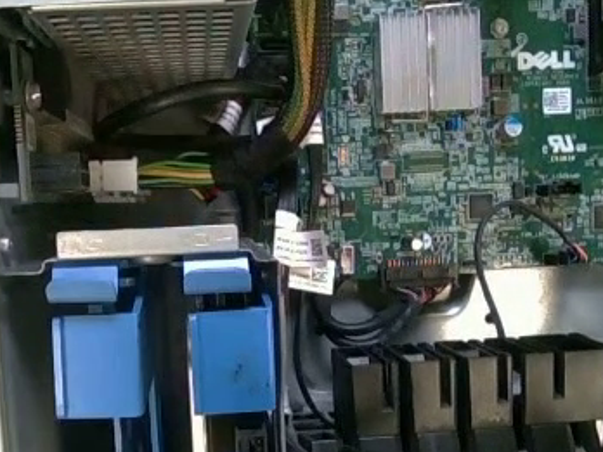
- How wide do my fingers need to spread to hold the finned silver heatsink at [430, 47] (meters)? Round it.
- 0.04 meters
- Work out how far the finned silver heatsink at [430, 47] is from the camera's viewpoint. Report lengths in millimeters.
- 293 millimeters
